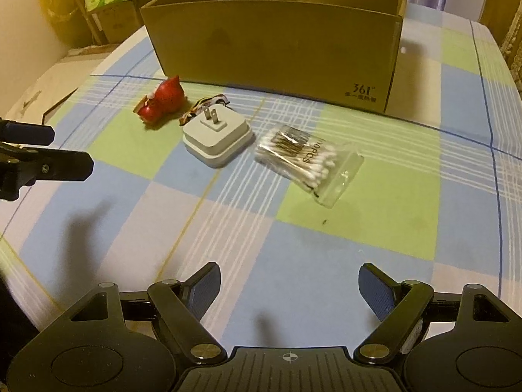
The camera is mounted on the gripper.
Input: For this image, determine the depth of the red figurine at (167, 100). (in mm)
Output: The depth is 325mm.
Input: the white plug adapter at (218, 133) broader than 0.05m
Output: yep
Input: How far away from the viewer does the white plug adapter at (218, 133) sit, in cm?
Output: Depth: 29cm.
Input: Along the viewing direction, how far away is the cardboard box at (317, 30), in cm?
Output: Depth: 26cm.
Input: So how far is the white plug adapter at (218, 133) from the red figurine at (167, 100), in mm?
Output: That's roughly 106mm.
